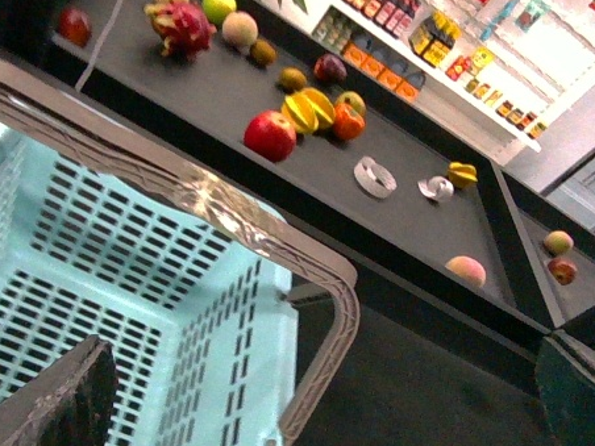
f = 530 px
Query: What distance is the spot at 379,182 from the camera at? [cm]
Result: 119.8
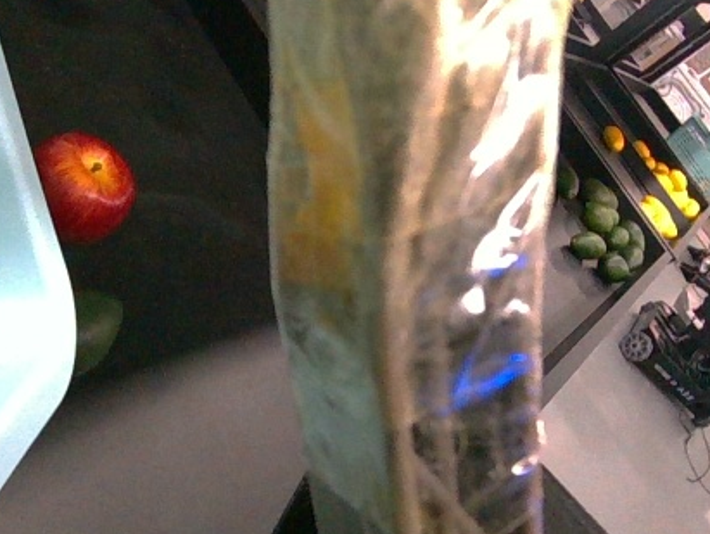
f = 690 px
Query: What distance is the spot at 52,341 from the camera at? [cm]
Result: 21.2
